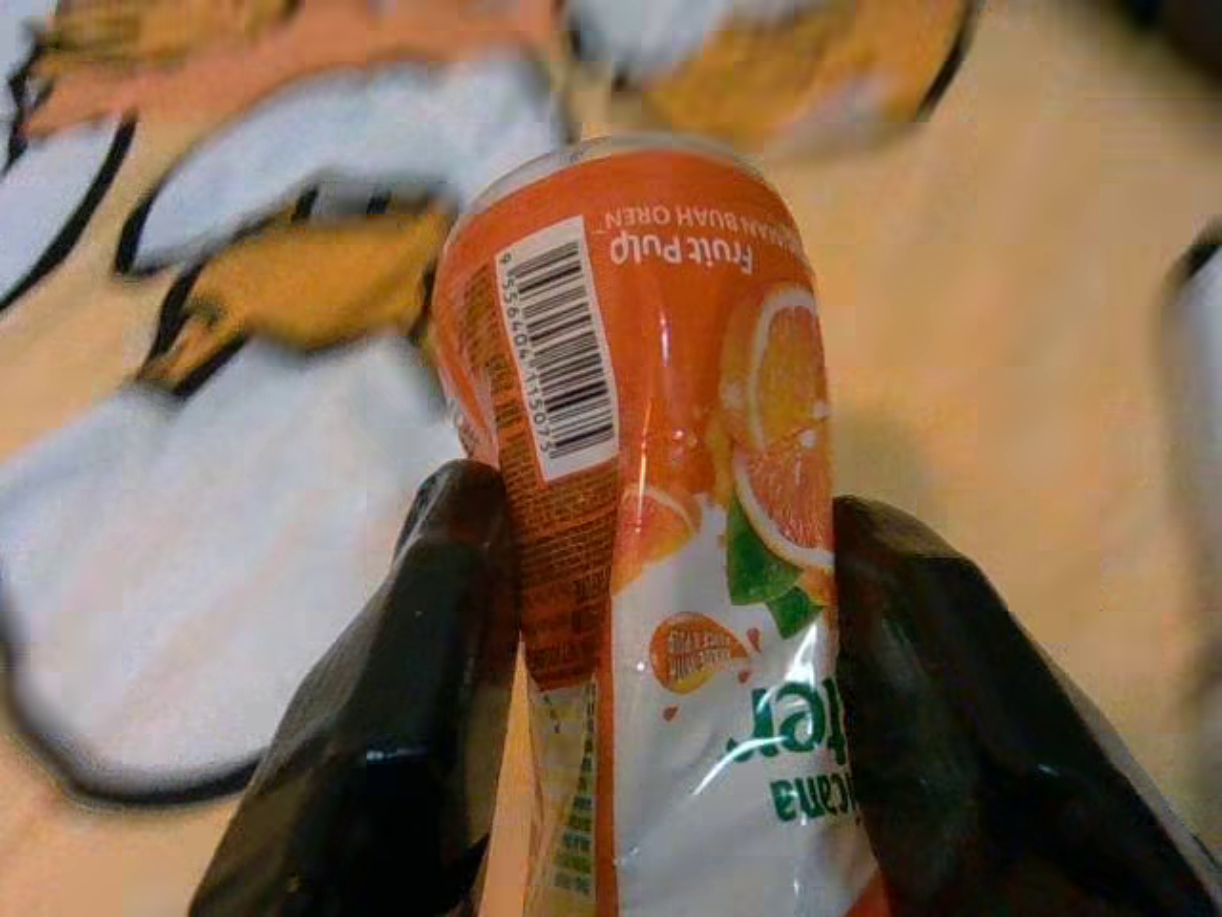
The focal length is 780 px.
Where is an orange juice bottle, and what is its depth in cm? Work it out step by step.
Pixel: (631, 352)
Edge pixels: (518, 550), (829, 516)
Apparent size = sqrt((829 - 518)^2 + (550 - 516)^2) = 313 px
Actual size: about 3.6 cm
Depth = focal length * actual size / apparent size = 780 * 3.6 / 313 = 9.0 cm
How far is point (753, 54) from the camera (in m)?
0.251
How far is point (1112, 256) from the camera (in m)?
0.182
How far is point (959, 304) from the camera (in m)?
0.176
